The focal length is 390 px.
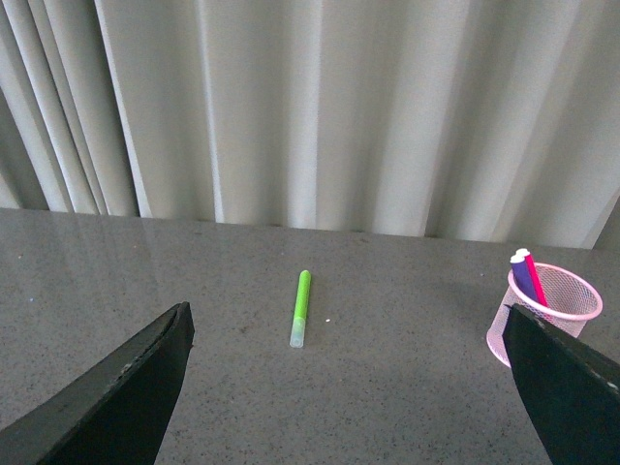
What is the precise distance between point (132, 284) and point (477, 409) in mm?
460

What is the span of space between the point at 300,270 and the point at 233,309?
0.126 metres

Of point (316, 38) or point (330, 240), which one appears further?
point (330, 240)

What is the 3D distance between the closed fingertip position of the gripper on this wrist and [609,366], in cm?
5.7

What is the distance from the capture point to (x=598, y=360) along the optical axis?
0.077m

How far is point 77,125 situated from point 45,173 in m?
0.139

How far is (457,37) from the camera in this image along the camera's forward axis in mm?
503

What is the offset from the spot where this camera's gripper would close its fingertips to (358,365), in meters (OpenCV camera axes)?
(0.046, 0.121, 0.330)

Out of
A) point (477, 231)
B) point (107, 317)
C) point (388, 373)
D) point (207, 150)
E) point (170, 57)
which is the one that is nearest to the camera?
point (388, 373)

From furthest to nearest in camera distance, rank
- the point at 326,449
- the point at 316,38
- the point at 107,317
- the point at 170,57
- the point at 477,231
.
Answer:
the point at 477,231
the point at 170,57
the point at 316,38
the point at 107,317
the point at 326,449

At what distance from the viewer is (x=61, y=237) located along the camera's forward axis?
0.642 metres

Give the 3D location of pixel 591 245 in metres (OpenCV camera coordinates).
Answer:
(0.502, 0.014, 0.681)

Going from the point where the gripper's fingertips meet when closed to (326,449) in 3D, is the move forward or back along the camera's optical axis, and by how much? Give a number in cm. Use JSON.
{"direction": "forward", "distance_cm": 24.3}

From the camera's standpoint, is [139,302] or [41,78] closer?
[139,302]

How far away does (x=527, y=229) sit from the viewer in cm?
70.2

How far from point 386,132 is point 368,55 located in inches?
4.61

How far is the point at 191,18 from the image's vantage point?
20.71 inches

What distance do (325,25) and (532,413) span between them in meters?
0.527

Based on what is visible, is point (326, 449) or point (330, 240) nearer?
point (326, 449)

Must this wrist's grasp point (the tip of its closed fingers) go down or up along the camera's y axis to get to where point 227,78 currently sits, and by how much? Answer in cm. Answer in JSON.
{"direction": "up", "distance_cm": 25.0}

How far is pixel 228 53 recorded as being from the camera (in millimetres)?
536

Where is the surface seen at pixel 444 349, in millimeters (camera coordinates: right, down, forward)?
(161, 133, 461)

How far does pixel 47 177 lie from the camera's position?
2.232 feet

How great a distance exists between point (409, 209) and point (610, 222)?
0.356 m

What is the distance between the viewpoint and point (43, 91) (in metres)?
0.576

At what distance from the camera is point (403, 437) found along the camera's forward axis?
35.9 centimetres

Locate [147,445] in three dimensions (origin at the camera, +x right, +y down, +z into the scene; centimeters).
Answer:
(-3.4, 4.3, 8.0)
